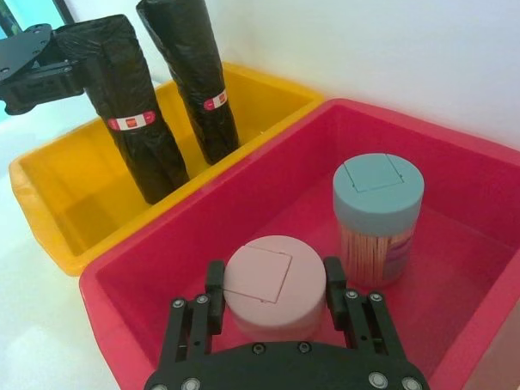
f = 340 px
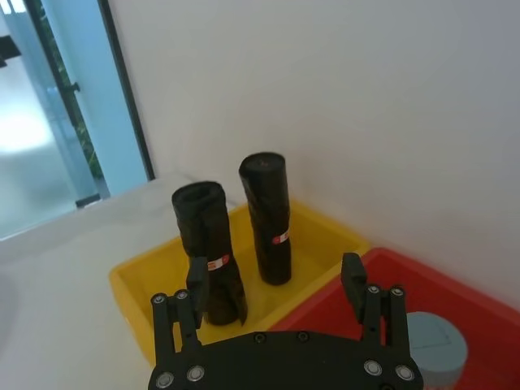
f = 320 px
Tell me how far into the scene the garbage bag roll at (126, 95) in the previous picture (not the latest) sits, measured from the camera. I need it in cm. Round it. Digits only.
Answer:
24
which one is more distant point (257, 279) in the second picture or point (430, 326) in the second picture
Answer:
point (257, 279) in the second picture
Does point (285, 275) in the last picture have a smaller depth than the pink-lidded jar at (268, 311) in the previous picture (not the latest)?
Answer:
no
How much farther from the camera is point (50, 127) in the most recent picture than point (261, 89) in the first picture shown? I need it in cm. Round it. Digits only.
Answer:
109
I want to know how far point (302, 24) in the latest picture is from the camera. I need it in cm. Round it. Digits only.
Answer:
33
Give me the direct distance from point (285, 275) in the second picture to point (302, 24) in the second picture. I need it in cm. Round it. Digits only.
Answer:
28
